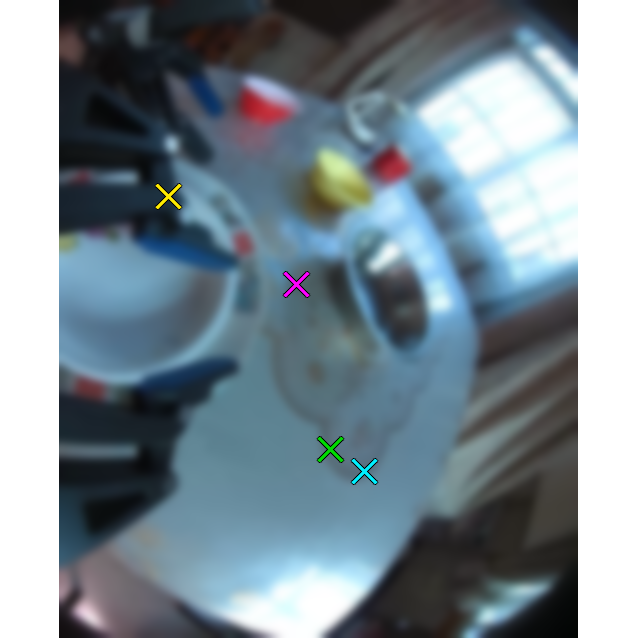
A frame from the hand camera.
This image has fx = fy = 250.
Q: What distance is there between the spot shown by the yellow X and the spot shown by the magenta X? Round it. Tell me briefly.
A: Just about 0.19m.
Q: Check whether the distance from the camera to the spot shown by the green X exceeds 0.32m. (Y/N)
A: N
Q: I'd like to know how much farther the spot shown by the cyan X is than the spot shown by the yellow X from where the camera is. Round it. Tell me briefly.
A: Around 0.16m, I think.
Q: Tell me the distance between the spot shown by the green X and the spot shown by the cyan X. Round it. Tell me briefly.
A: 0.06m or so.
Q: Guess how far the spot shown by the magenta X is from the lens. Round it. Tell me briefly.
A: It's 0.25m away.
